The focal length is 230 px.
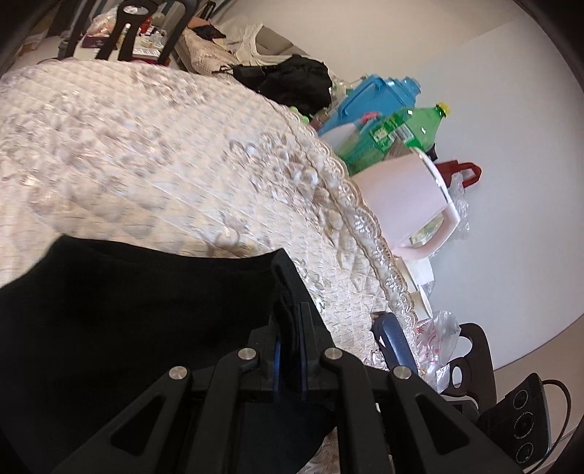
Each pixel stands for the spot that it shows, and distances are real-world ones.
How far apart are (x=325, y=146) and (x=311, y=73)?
1.10 meters

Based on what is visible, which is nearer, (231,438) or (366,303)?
(231,438)

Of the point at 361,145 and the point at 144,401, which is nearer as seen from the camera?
the point at 144,401

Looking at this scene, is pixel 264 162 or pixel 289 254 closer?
pixel 289 254

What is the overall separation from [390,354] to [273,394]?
307 millimetres

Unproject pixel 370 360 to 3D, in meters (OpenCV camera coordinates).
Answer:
(0.118, 0.157, 0.277)

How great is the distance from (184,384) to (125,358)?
77 millimetres

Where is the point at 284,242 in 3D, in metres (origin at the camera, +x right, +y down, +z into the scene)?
(-0.004, -0.010, 0.271)

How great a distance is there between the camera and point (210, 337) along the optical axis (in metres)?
0.14

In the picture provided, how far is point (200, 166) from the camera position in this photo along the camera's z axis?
0.23 metres

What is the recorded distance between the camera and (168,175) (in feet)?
0.64

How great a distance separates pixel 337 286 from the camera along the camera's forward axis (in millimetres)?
307

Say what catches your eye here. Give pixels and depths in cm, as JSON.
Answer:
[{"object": "pale pink kettle", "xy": [405, 208], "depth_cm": 30.0}, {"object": "green bottle", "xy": [398, 128], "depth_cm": 32.7}, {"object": "blue jug", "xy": [369, 98], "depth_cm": 46.7}, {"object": "pants", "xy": [139, 310], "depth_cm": 11.5}]

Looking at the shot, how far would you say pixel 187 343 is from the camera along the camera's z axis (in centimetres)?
13.0

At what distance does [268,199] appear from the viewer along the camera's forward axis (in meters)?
0.29

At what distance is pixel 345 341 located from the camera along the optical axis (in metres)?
0.26

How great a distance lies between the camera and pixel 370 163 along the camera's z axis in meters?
0.38

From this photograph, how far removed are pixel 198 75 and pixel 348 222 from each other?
1.373ft
